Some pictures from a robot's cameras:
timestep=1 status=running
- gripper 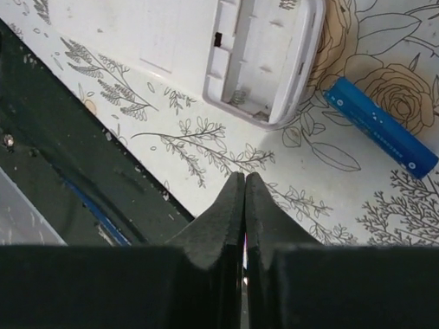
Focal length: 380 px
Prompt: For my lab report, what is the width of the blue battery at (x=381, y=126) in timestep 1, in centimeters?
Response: 1.0

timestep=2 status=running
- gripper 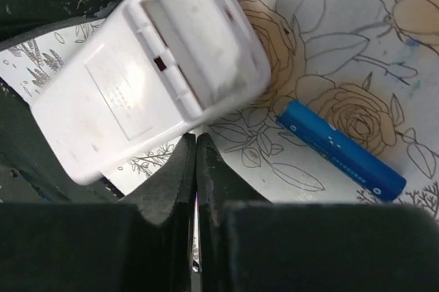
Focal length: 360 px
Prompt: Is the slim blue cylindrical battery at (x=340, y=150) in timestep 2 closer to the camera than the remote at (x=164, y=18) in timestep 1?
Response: Yes.

